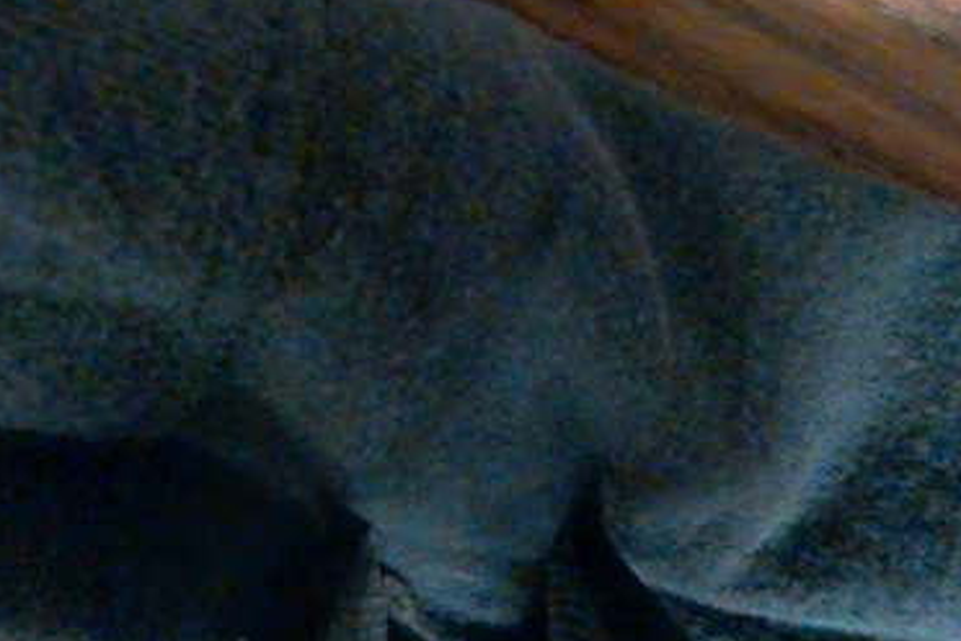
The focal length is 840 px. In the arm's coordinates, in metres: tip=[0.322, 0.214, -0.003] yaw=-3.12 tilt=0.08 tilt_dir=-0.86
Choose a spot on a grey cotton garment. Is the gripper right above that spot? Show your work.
Grey cotton garment: at (282, 370)
Going straight down, the gripper lands at: (460, 571)
Offset right in the picture ≈ -0.018 m
Offset up in the picture ≈ 0.023 m
Picture right, in the arm's axes = (cos(yaw), sin(yaw)) = (cos(-3.12), sin(-3.12)) = (-1.000, -0.022)
Picture up, in the arm's axes = (-sin(yaw), cos(yaw)) = (0.022, -1.000)
Move = offset right * picture right + offset up * picture up = -0.018 * (-1.000, -0.022) + 0.023 * (0.022, -1.000) = (0.019, -0.023) m
New position = tip + move = (0.322, 0.214) + (0.019, -0.023) = (0.341, 0.191) m
Length of the move = sqrt(0.019^2 + (-0.023)^2) = 0.030 m
Lined up (within 0.02 m)? 0.030 >= 0.02, so no
